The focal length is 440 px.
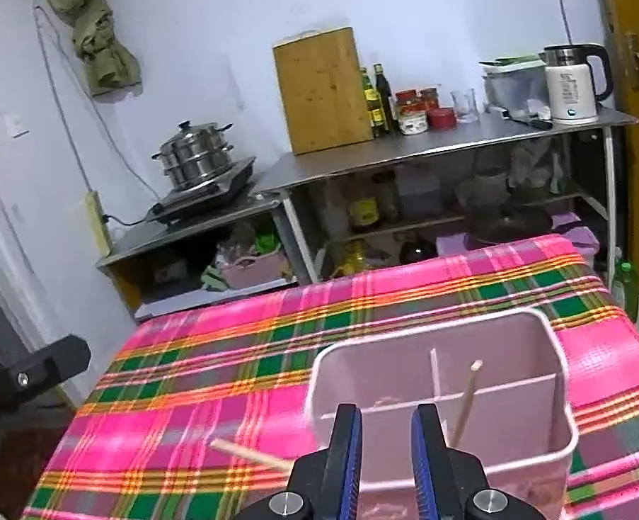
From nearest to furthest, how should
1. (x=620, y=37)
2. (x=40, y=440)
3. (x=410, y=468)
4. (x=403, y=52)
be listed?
1. (x=410, y=468)
2. (x=620, y=37)
3. (x=403, y=52)
4. (x=40, y=440)

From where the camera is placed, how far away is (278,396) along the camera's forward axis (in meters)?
0.473

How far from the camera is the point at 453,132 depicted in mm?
1331

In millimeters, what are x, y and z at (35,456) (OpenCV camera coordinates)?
(-1429, 878, 1632)

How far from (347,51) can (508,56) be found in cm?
60.0

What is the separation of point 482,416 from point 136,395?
0.507 m

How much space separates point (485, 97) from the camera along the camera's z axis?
1493 millimetres

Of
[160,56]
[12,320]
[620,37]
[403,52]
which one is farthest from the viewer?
[160,56]

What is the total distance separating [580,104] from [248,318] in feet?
3.520

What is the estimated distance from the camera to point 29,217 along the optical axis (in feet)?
3.897

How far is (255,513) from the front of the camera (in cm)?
7.1

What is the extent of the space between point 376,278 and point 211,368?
0.906ft

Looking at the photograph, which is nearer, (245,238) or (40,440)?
(245,238)

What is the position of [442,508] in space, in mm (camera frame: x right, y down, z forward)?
(23, 48, 72)

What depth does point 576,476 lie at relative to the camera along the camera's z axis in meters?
0.260

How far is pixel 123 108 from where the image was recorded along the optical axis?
5.607 ft

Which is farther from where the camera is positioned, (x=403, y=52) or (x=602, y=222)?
(x=403, y=52)

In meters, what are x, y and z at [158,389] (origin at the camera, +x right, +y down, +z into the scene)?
(-0.231, 0.174, 0.567)

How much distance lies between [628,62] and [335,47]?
39.70 inches

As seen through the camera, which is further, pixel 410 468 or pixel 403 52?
pixel 403 52

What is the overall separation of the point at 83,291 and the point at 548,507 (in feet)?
5.008

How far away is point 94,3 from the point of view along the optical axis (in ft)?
4.626

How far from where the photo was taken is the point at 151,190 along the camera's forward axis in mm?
1845
